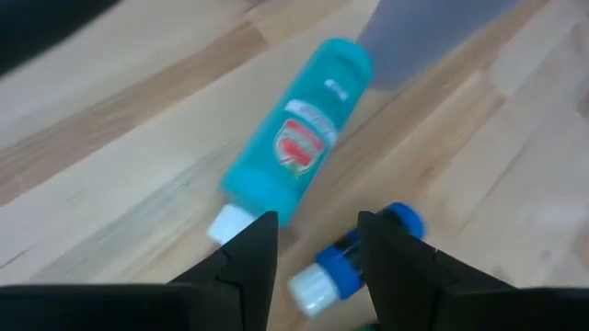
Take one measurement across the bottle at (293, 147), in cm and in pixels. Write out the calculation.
True size: about 4.4 cm
Opposite edges: (261, 128), (321, 163)
Size in the image = sqrt((321 - 261)^2 + (163 - 128)^2) = 69 px
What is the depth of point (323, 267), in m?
0.19
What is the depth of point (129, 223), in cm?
18.7
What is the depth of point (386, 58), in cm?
23.0
